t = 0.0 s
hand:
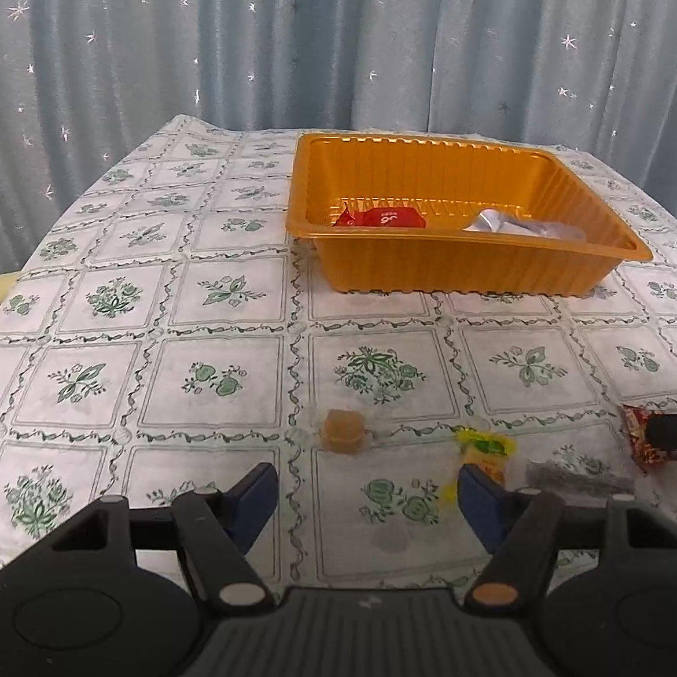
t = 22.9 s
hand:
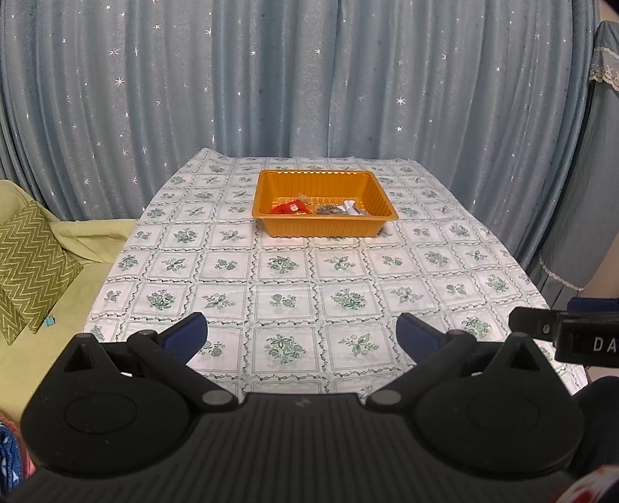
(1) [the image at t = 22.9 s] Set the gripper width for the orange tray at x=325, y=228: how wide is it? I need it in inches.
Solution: About 10.8 in.
